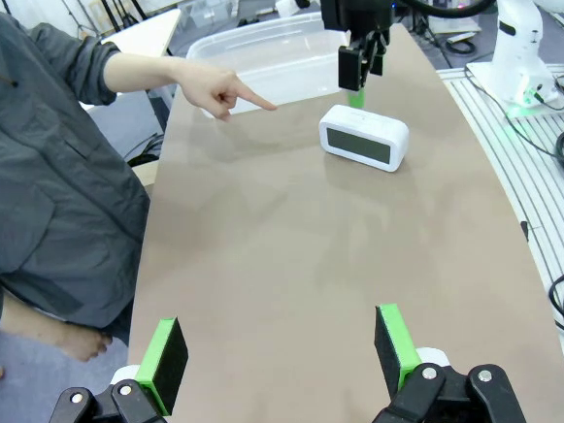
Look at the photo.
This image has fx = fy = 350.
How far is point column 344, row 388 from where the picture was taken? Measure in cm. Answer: Around 38.0 centimetres.
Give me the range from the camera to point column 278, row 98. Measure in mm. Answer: Point column 278, row 98 sits about 674 millimetres away.
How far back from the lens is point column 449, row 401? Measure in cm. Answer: About 8.6 centimetres from the camera.
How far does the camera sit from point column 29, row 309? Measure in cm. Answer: The depth is 47.0 centimetres.
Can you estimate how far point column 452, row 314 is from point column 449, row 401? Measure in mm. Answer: The distance is about 362 millimetres.
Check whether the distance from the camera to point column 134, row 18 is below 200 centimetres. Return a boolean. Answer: False
